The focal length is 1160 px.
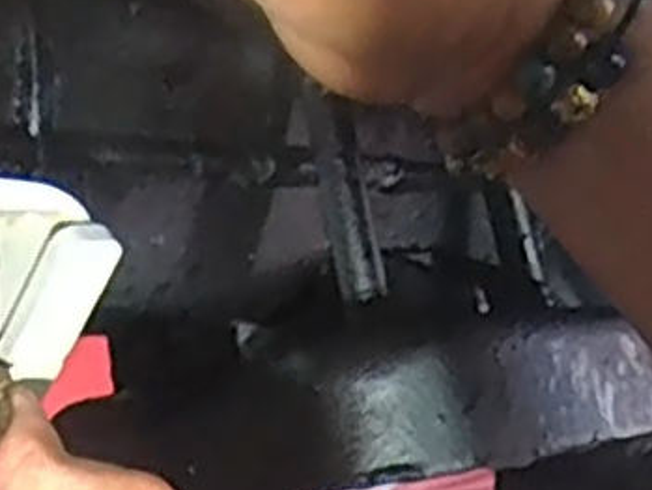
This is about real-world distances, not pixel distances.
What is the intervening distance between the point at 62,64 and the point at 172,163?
3.9 cm

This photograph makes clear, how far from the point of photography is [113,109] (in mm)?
292

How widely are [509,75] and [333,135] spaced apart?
88 mm

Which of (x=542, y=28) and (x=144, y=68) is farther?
(x=144, y=68)

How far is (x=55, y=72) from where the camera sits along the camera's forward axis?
0.28 m

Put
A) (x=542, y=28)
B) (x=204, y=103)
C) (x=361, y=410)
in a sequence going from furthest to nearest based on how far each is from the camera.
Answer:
1. (x=204, y=103)
2. (x=361, y=410)
3. (x=542, y=28)

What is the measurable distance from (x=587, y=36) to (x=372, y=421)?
0.347 feet

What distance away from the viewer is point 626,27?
23.8 centimetres

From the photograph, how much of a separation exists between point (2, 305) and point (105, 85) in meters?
0.06

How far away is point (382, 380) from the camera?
0.927 feet

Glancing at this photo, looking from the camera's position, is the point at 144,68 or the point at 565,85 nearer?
the point at 565,85

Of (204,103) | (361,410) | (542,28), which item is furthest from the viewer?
(204,103)

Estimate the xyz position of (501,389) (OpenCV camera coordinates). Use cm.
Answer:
(4.5, 3.7, 29.9)

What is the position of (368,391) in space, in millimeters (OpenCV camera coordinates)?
(10, 36, 282)

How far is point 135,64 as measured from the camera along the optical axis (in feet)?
0.98

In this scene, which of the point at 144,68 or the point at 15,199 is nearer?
the point at 15,199

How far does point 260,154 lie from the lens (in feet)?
1.06

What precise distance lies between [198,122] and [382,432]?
96mm

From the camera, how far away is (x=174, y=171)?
301mm

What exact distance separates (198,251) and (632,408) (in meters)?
0.13

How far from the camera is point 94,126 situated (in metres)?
0.29

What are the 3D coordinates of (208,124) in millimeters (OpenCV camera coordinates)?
(-32, -33, 313)

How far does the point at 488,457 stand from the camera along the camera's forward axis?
11.48 inches
